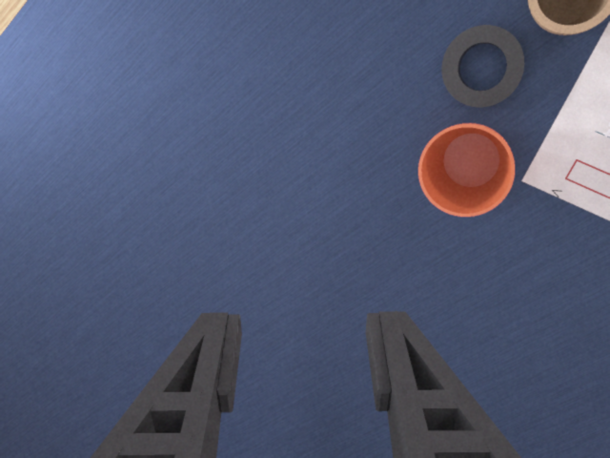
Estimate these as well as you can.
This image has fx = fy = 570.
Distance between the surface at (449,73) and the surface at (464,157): 2.5 inches
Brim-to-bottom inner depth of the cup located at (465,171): 2.1 inches
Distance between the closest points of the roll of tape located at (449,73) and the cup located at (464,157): 0.5 inches
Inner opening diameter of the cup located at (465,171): 2.2 inches
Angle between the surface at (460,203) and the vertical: 7 deg
